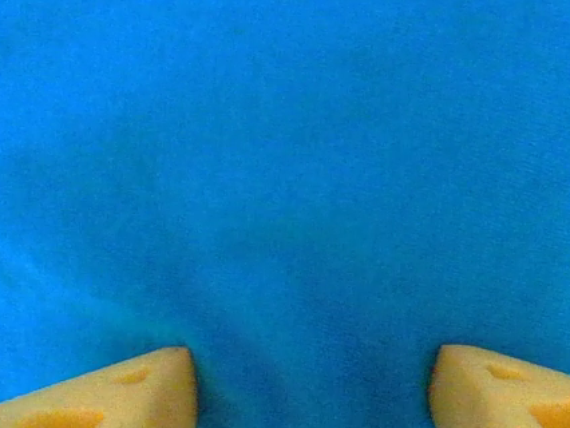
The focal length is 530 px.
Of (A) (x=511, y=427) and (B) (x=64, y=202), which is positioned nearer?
(A) (x=511, y=427)

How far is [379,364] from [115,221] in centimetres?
5.0

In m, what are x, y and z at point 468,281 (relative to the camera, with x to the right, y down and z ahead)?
(0.030, 0.011, 0.084)

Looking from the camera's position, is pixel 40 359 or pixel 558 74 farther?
pixel 40 359

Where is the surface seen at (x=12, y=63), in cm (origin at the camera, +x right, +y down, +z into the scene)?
(-4.4, -2.4, 8.5)

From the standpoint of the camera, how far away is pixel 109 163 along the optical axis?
0.282 ft

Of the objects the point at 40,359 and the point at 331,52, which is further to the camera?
the point at 40,359

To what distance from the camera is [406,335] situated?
0.088 metres

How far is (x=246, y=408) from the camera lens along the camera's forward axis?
0.095 meters

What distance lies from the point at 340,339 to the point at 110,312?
4.0cm

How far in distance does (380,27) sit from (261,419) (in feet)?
0.227

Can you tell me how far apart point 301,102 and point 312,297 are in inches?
1.26

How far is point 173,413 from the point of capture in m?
0.084

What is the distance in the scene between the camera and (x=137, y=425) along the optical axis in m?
0.070

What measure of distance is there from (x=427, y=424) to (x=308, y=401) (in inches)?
0.83

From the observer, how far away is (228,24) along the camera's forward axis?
0.253ft

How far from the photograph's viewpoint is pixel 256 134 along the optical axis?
3.18 inches

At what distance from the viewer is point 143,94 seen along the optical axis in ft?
0.269

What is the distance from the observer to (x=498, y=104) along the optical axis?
74mm

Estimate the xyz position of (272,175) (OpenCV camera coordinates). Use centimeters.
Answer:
(-0.2, -0.6, 8.2)
